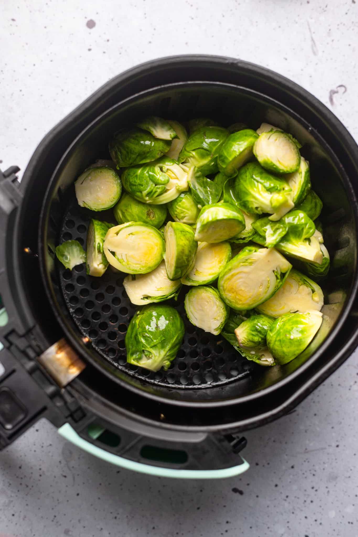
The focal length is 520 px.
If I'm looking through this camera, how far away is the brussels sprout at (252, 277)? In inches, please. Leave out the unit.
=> 12.8
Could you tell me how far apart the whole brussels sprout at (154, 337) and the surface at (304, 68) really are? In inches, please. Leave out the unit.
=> 8.9
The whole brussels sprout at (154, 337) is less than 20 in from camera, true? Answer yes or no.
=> yes
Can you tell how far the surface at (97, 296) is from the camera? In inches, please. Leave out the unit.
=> 14.0
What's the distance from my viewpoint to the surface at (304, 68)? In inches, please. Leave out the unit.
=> 15.1
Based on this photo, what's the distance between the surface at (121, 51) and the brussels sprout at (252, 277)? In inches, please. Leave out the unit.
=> 7.6
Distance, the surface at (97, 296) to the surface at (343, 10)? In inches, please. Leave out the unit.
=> 11.0
